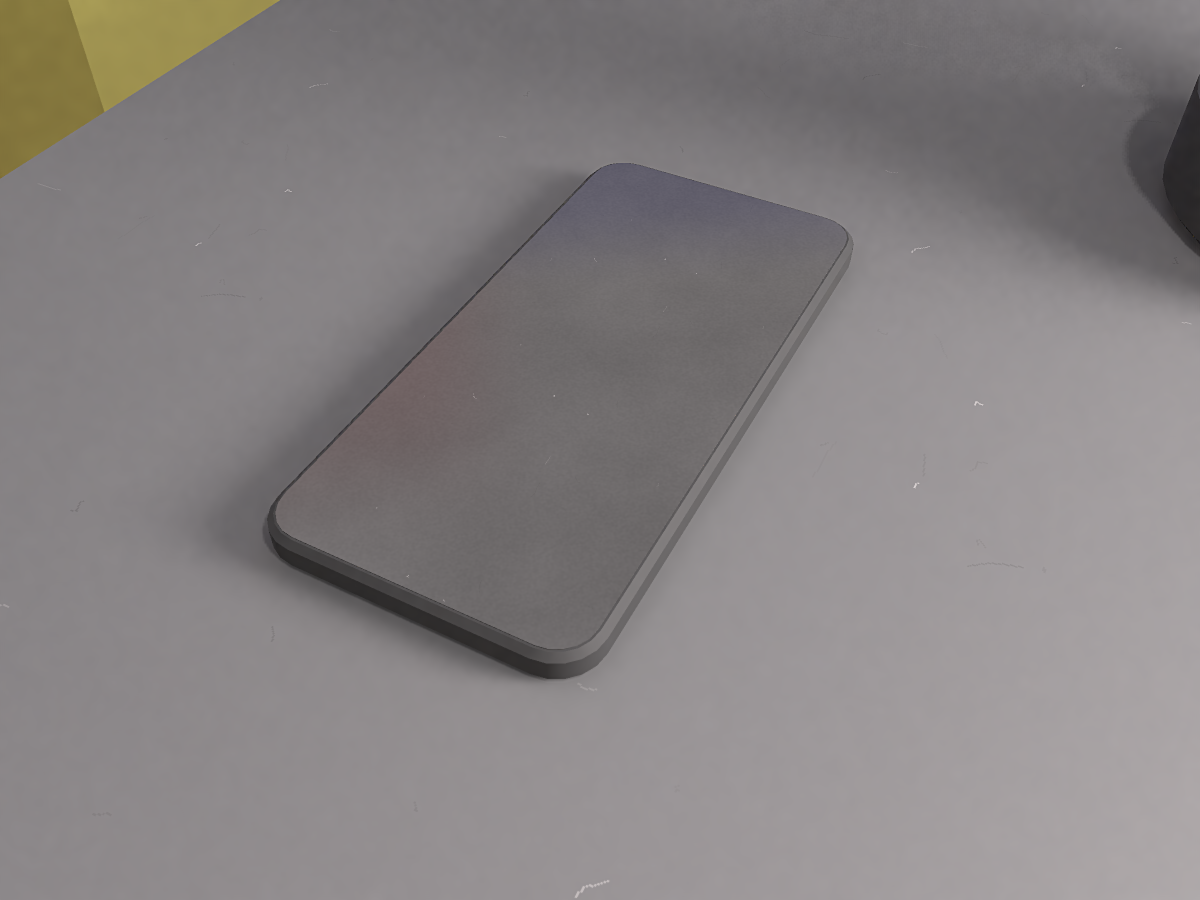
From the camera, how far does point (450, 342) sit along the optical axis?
0.274 meters

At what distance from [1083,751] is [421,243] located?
0.669ft

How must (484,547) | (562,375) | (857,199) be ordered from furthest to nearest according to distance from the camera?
(857,199) → (562,375) → (484,547)

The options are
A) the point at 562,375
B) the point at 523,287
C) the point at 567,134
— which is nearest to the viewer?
the point at 562,375

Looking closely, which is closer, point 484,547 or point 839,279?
point 484,547

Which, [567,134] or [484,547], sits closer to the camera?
[484,547]

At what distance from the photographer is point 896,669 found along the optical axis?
221mm

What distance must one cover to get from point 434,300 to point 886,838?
0.171 m

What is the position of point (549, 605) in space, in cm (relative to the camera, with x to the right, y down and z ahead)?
(-1.0, 2.9, 22.1)

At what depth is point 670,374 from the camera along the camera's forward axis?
0.267 m

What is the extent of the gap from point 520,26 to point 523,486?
0.741 ft

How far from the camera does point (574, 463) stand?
247 mm

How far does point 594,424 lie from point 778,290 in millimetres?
66

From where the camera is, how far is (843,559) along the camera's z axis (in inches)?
9.44

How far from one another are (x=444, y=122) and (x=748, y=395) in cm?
15.5

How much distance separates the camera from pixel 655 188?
1.052 feet

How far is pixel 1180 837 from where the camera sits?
19.8cm

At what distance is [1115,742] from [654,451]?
104 mm

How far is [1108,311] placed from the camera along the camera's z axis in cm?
29.7

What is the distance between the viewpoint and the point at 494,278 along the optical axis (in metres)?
0.292

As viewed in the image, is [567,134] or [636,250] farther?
[567,134]

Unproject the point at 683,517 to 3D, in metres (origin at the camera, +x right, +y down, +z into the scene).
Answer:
(0.017, 0.014, 0.239)

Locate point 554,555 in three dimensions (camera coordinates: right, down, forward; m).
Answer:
(-0.009, 0.021, 0.229)
